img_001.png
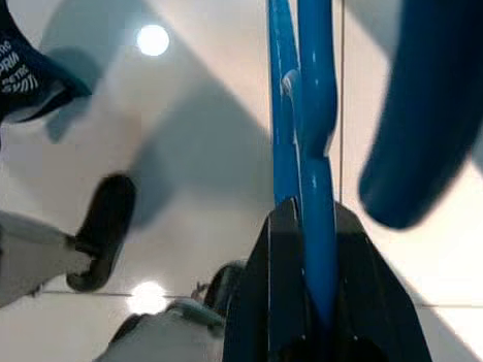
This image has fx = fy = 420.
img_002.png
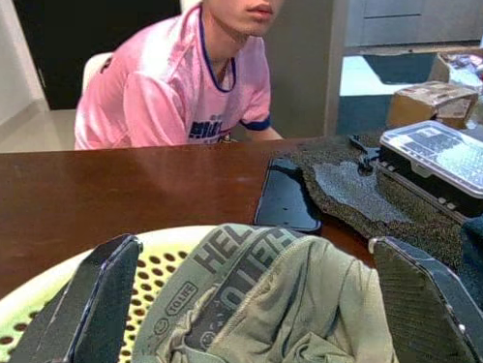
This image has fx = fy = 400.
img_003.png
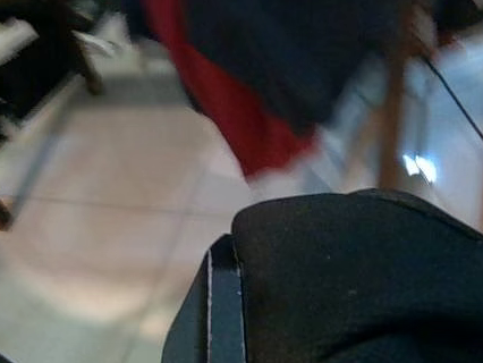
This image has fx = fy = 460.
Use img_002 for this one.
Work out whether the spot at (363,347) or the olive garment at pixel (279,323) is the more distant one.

the olive garment at pixel (279,323)

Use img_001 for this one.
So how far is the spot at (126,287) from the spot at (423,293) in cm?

48.5cm

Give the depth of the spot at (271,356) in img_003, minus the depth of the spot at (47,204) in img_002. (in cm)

-48.1cm

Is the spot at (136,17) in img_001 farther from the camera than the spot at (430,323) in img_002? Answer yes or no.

yes

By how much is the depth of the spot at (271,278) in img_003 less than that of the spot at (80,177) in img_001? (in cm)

64.9cm

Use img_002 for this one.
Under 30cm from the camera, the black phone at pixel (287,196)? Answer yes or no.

no

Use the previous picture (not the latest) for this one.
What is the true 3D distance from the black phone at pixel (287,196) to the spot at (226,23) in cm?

37.0cm

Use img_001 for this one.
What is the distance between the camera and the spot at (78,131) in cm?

72.7cm

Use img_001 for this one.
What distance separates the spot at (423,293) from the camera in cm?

66.6cm

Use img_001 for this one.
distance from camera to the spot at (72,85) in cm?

71.1cm

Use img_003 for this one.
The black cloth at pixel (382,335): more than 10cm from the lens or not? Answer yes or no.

no

